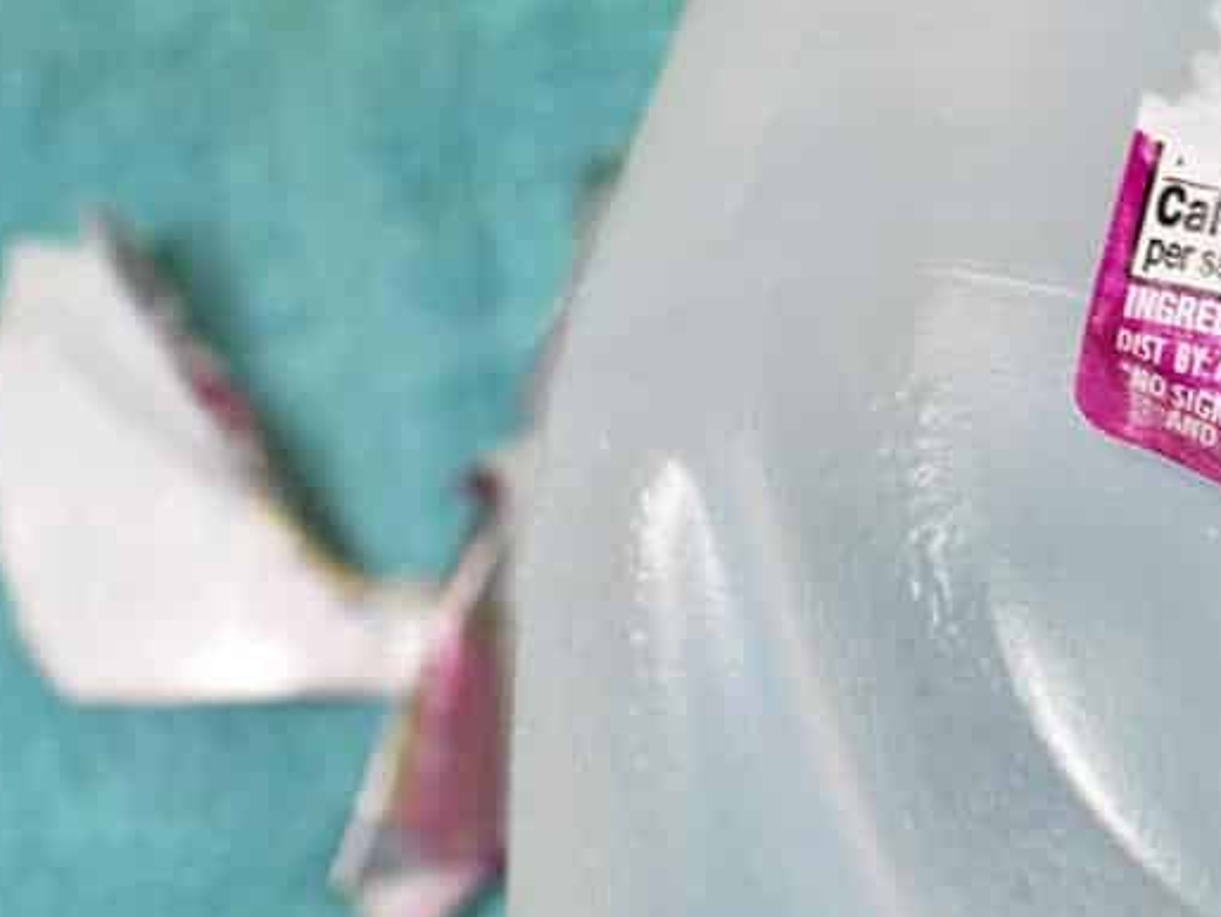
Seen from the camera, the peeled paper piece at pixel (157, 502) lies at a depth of 50.2 cm.
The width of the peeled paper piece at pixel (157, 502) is 2.8 cm.
